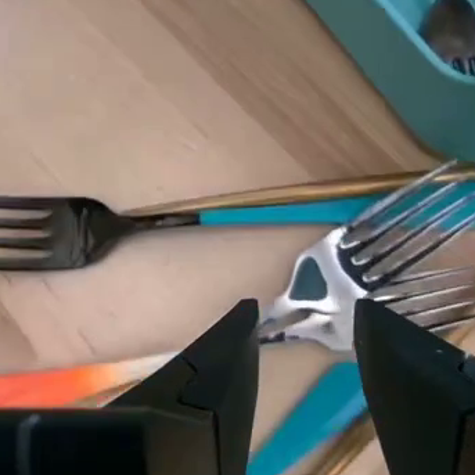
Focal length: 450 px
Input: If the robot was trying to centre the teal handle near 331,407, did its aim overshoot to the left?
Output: Yes.
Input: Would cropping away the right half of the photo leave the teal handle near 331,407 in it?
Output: No.
